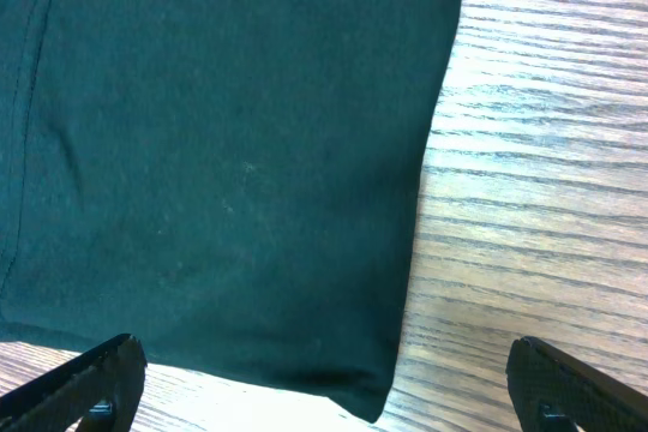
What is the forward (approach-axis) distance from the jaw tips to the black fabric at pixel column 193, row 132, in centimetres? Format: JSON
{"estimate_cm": 11.5}

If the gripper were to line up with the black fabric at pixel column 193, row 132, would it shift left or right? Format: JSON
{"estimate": "left"}

